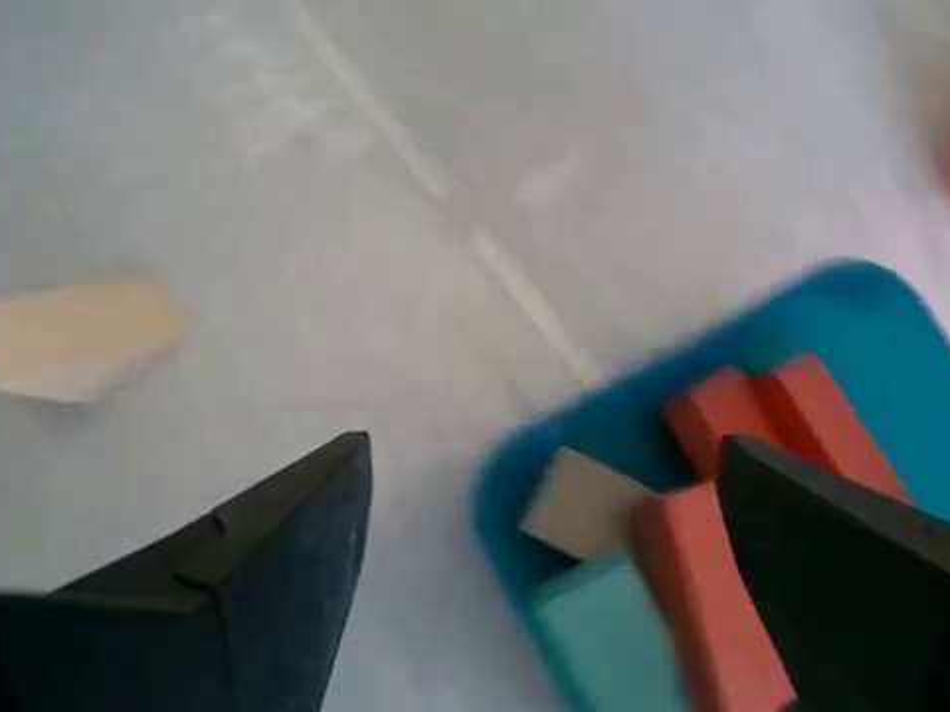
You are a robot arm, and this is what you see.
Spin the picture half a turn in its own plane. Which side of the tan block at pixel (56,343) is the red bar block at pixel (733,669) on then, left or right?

left

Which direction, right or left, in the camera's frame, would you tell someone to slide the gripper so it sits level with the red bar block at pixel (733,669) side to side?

right

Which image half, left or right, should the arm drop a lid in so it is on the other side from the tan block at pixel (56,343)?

right

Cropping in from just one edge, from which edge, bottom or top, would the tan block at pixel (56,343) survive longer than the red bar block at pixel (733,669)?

bottom

